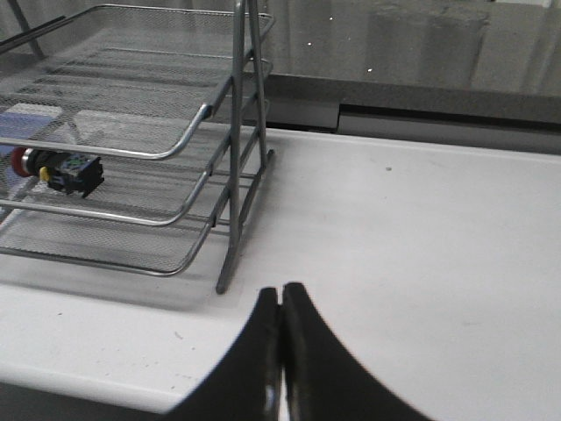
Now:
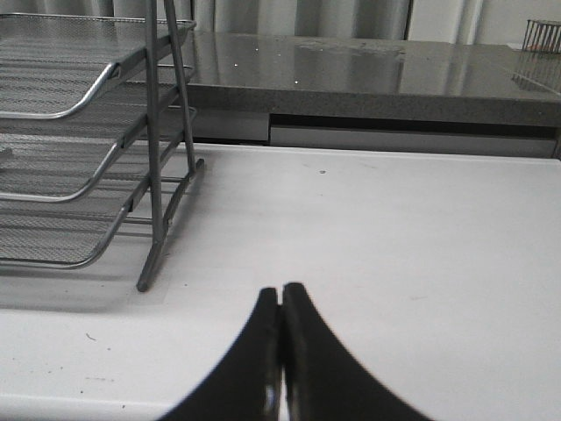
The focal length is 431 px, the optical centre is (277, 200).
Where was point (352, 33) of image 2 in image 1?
out of view
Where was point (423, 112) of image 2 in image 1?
[503, 110]
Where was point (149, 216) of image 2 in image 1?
[226, 217]
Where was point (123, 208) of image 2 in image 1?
[207, 224]
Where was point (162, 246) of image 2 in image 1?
[237, 248]
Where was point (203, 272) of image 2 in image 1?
[272, 277]
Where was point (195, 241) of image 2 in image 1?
[265, 243]
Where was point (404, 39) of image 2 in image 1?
[491, 1]
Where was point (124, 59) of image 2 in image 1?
[215, 99]
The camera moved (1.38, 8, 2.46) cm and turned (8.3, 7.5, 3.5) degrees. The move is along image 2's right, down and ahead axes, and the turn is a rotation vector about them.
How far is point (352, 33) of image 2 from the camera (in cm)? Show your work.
Same point in image 1: out of view, so can't triangulate
Depth by eye ≈ 116.3 cm
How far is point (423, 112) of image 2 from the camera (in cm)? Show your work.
Same point in image 1: (503, 110)
Lens distortion: small
Corrected for the turn = (503, 110) rotated by (-8.3, -7.5, -3.5) degrees = (428, 166)
Parallax in y = 166 - 112 = 54 px
Pixels from centre = 166 - 200 = -34 px
Depth = (focal length · move down - pixels from centre · move ahead) / parallax = (431 · 8 - (-34) · 2.46) / 54 = (3448 - (-83.64)) / 54 = 3531.64 / 54 = 65.4 cm
